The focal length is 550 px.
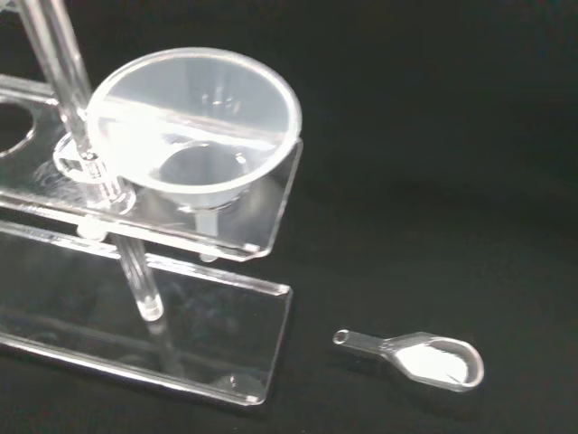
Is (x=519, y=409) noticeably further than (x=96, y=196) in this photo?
Yes

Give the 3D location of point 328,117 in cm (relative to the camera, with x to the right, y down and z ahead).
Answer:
(3.7, -10.2, 56.1)

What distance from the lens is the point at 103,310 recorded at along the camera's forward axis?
421 mm

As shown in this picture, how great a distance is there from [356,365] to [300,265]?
9.4 centimetres

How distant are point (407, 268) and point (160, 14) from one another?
0.418m

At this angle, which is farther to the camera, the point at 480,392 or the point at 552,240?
the point at 552,240

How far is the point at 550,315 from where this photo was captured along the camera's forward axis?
17.31 inches

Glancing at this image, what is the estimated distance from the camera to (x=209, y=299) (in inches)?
16.93

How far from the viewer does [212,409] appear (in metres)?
0.382

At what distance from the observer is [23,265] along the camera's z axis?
0.441 m

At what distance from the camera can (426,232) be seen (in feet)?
1.578

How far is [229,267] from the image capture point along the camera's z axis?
45.0 centimetres

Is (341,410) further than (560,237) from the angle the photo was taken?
No

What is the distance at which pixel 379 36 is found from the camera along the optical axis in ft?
2.118

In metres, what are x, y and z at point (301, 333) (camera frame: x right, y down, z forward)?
(0.007, 0.088, 0.418)

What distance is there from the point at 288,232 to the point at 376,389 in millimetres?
148

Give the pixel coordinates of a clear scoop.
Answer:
[424, 357]

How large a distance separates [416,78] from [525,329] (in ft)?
0.981
